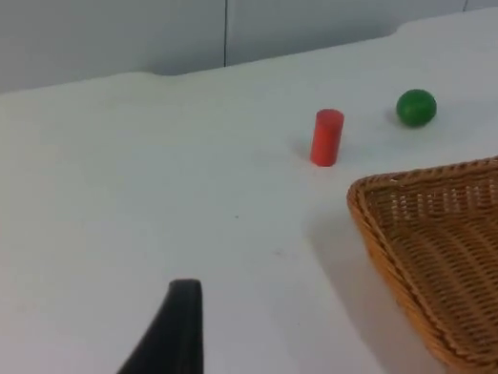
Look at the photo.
Using depth, how far is the red cylinder at (329, 118) from the ball at (416, 106), in cm? Tell me briefly.
Going straight from the red cylinder at (329, 118) to the ball at (416, 106) covers 13.2 cm.
how wide the ball at (416, 106) is, in cm? Tell me briefly.
Width-wise, the ball at (416, 106) comes in at 4.4 cm.
What does the red cylinder at (329, 118) measure across, in cm? Tell me briefly.
The true width of the red cylinder at (329, 118) is 2.9 cm.
Guess the length of the red cylinder at (329, 118). (Unit: cm) Tell me briefly.
In real life, the red cylinder at (329, 118) is about 6.7 cm long.
